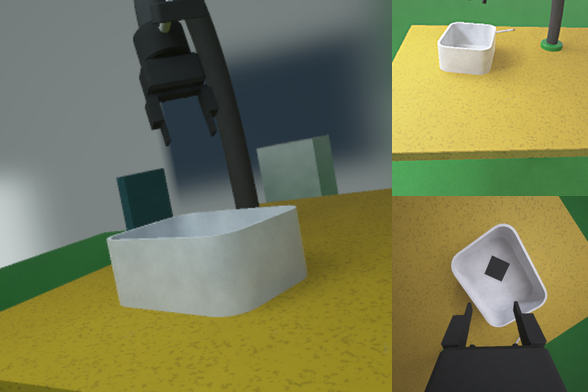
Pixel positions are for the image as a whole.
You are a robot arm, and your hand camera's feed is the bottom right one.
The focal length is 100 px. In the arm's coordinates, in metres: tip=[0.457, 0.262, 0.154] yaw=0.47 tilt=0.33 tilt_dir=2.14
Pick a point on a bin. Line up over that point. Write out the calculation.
Bin: at (493, 287)
Spot straight below the gripper: (494, 283)
Error right in the image ≈ -0.001 m
Error up in the image ≈ -0.013 m
Image right, in the arm's axes = (cos(yaw), sin(yaw)) = (cos(0.47), sin(0.47)) = (0.892, 0.453)
Image up, in the arm's axes = (-sin(yaw), cos(yaw)) = (-0.453, 0.892)
Move = error right × image right + error up × image up = -0.001 × (0.892, 0.453) + (-0.013) × (-0.453, 0.892) = (0.005, -0.012) m
New position = tip + move = (0.457, 0.262) + (0.005, -0.012) = (0.462, 0.250) m
Distance to move = √(0.005² + (-0.012)²) = 0.013 m
Already lined up (within 0.02 m)? 0.013 < 0.02, so yes
